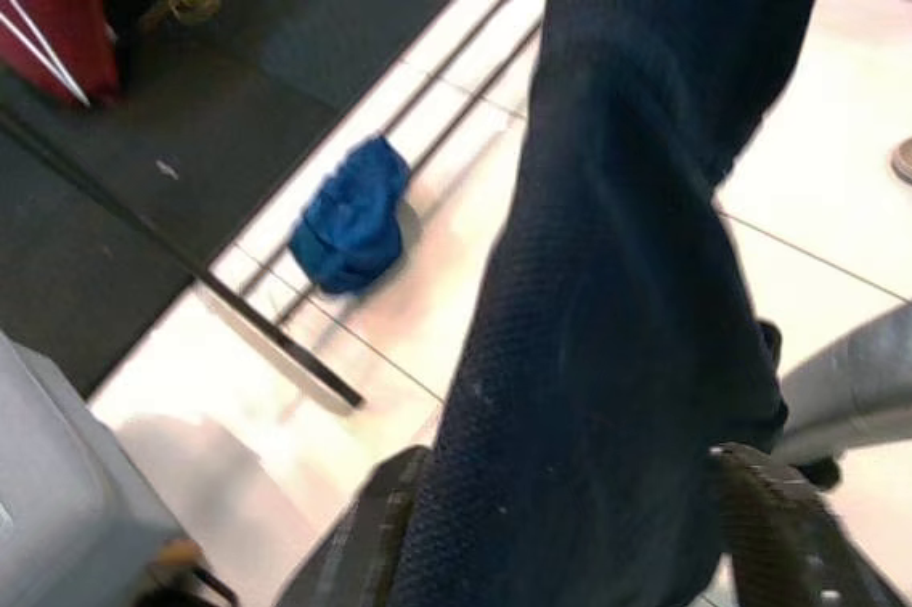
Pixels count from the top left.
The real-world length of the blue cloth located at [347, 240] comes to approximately 9.9 inches.
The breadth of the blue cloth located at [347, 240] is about 6.5 inches.
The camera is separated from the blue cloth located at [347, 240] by 41.5 inches.
